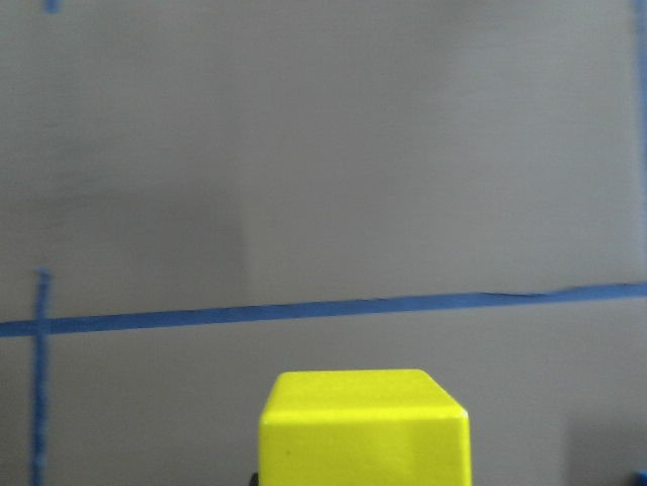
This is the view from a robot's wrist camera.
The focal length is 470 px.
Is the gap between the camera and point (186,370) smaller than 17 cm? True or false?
False.
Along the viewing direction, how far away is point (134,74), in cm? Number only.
30.3
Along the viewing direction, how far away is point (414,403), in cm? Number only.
12.5
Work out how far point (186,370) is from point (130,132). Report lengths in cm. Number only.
15.3
